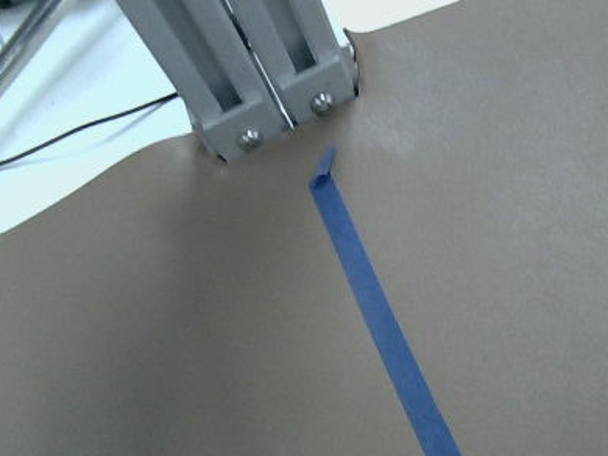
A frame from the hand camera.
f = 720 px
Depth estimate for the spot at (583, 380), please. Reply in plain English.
20.7 centimetres, roughly.
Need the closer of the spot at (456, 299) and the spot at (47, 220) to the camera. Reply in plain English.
It looks like the spot at (456, 299) is nearer.
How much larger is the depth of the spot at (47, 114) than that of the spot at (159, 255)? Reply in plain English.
Just about 25.4 centimetres.
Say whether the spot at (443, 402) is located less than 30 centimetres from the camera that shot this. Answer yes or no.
Yes
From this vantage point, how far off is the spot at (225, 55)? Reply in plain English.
The depth is 26.5 centimetres.
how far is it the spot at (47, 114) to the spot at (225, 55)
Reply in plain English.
They're about 32.6 centimetres apart.
